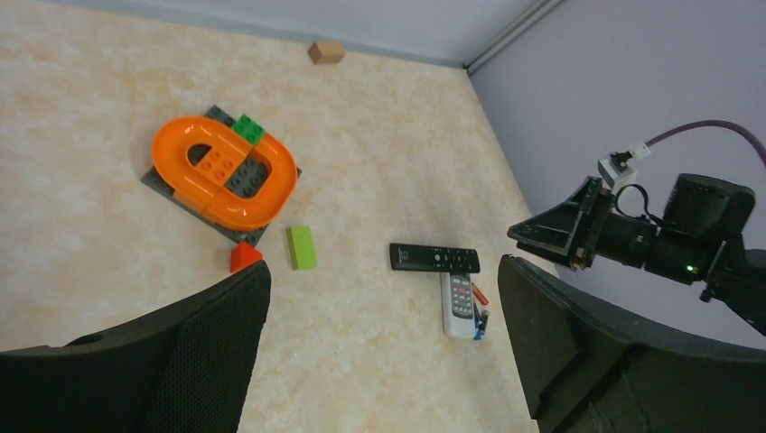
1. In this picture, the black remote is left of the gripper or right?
right
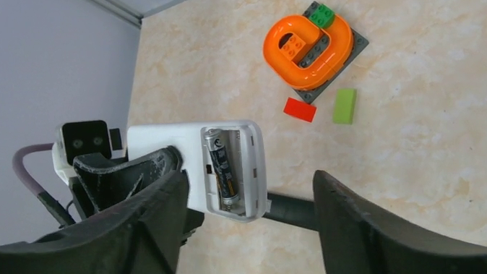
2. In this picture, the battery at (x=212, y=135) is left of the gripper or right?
left
